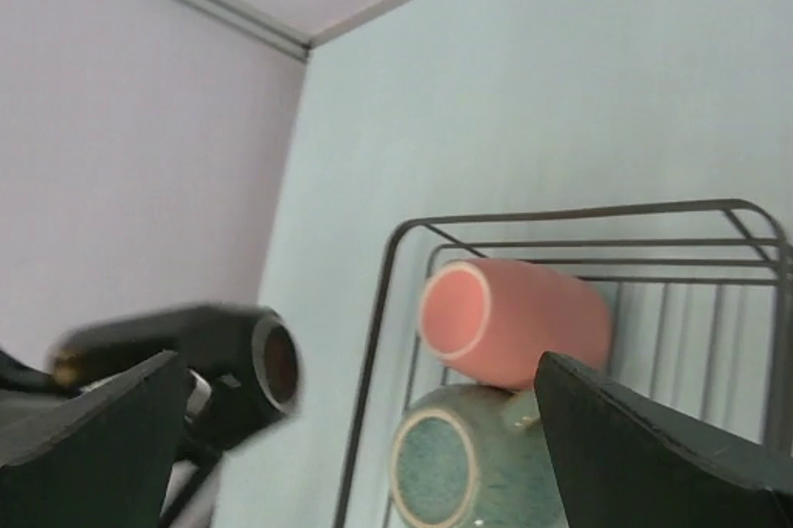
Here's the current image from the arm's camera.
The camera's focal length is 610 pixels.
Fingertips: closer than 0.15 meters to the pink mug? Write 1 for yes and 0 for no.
0
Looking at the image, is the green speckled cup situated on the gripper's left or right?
right
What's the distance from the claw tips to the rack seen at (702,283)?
0.29 meters
